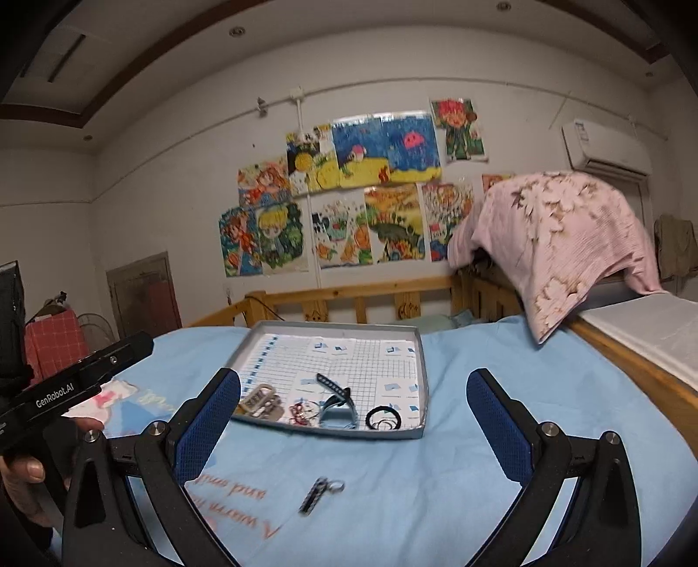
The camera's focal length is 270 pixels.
The camera sees point (172, 222) at a depth of 1.4 m.
The Euclidean distance from the soft blue bed seen at (451, 465) to point (352, 268) measures 1.1 m.
Measured from the camera, point (381, 232) is 1.3 m away.
The estimated distance from point (454, 89) to point (317, 449) is 1.6 m.
